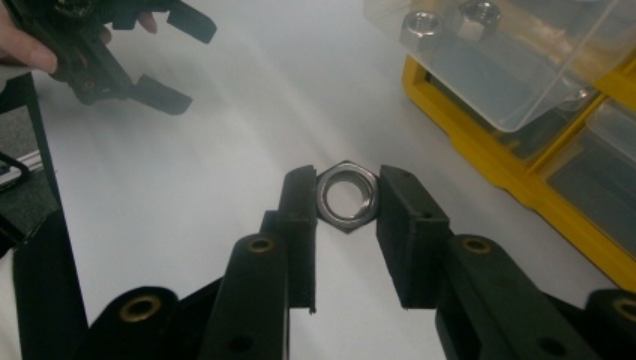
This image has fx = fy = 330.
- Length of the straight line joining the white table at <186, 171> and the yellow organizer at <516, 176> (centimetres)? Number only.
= 27
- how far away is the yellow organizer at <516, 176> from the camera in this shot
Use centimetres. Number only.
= 24
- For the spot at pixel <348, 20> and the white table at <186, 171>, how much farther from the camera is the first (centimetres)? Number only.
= 10
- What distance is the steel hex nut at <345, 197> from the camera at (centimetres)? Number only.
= 10
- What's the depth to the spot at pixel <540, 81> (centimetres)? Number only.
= 14
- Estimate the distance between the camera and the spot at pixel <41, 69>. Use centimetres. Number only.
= 22
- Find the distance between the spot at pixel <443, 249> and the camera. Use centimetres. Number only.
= 7
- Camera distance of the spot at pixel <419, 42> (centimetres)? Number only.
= 17
